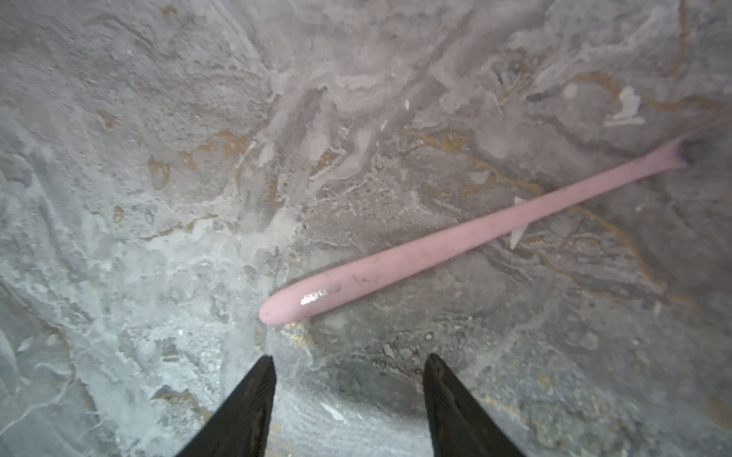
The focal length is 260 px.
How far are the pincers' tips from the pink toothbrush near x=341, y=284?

About 1.3 in

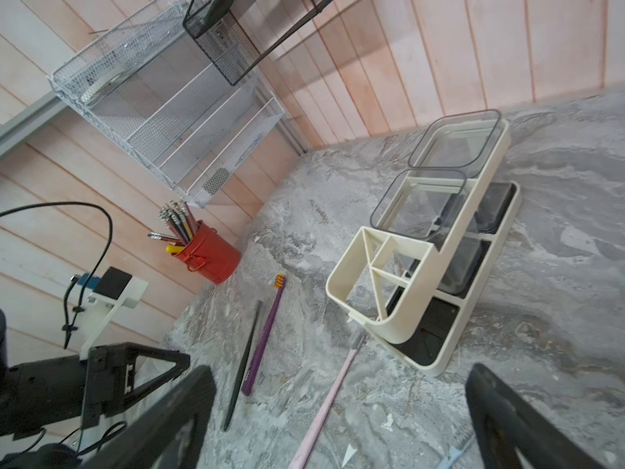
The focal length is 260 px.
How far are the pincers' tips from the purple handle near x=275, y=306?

About 15.3 in

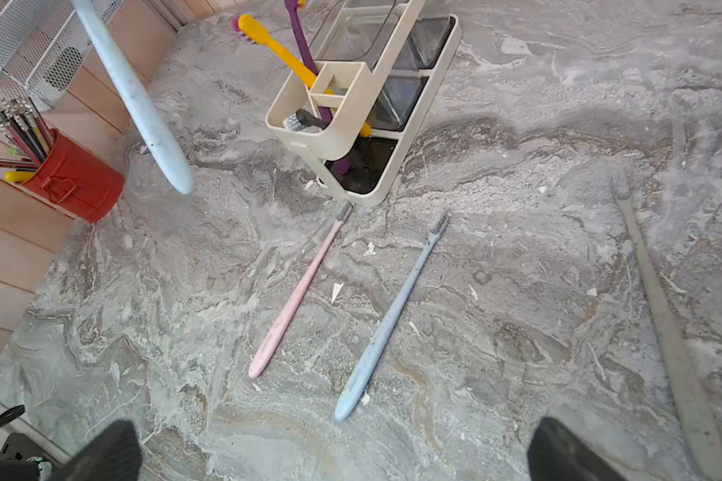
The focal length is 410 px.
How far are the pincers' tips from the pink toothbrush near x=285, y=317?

About 12.3 in

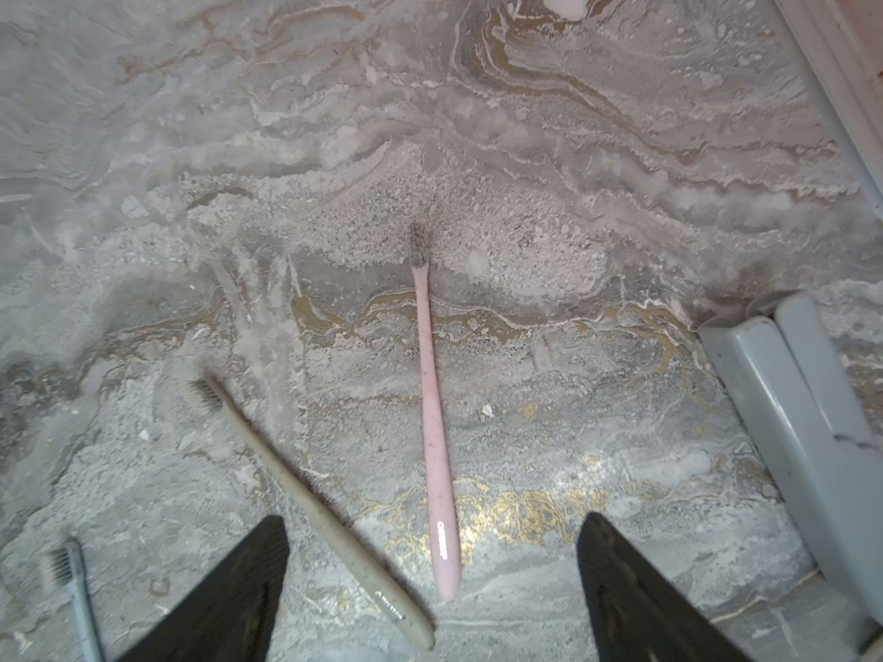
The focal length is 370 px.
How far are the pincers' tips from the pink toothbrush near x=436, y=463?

About 4.0 in

